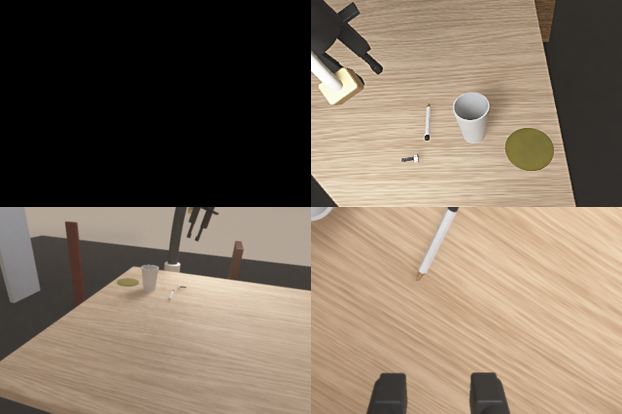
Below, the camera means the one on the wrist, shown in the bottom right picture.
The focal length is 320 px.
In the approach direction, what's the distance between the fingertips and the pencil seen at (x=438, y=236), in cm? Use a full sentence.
Ignoring sideways offset, the pencil seen at (x=438, y=236) is ahead of the fingertips along the gripper's pointing direction by 22.4 cm.
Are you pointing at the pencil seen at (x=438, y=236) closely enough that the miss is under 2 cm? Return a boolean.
True
